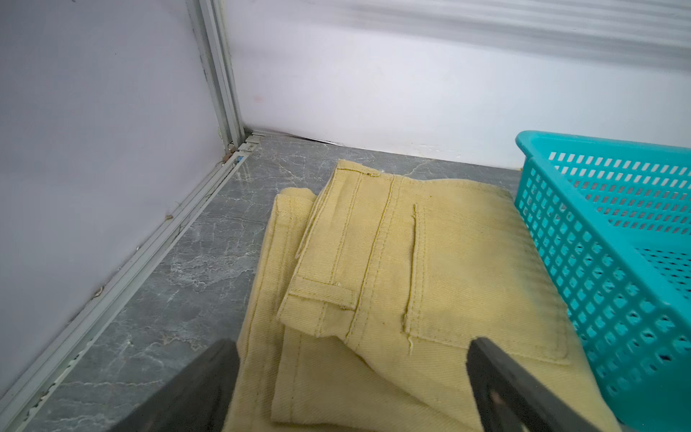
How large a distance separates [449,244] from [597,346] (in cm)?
11.4

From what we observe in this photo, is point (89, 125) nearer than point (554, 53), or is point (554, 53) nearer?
point (89, 125)

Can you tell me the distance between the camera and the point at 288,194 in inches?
10.64

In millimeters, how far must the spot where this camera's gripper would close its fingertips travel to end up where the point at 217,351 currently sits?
46

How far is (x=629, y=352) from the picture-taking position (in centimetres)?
14.5

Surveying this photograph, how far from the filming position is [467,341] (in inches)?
6.73

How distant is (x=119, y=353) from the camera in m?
0.183

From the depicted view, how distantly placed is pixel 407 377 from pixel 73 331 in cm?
26.5

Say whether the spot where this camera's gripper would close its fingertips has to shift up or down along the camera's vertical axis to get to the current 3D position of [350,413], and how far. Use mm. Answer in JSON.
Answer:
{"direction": "down", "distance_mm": 61}

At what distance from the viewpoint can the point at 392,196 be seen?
26.5 centimetres

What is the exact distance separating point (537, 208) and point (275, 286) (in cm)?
24.8

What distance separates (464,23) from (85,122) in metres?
0.457

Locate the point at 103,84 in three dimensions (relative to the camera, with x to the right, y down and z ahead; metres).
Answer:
(-0.237, -0.117, 0.235)

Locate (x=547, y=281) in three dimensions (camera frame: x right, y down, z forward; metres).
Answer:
(0.175, 0.056, 0.209)

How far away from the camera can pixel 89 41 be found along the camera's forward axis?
219mm

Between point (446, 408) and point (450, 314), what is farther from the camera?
point (450, 314)

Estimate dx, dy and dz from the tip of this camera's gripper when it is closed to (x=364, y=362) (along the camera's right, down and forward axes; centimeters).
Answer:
(1.3, 4.5, 6.9)

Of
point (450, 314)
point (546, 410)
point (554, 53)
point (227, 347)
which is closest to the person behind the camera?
point (546, 410)

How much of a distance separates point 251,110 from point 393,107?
0.820 feet

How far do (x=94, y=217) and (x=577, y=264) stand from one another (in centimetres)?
42.7

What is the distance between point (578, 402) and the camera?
5.91 inches

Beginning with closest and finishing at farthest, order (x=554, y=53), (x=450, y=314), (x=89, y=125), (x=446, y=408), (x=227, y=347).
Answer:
(x=227, y=347) < (x=446, y=408) < (x=450, y=314) < (x=89, y=125) < (x=554, y=53)

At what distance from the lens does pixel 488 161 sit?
459mm

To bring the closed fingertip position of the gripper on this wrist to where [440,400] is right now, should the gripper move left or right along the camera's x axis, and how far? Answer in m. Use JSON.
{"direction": "right", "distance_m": 0.059}

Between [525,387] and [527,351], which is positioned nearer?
[525,387]

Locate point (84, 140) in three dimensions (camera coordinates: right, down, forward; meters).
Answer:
(-0.244, -0.063, 0.224)

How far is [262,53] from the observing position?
1.235 ft
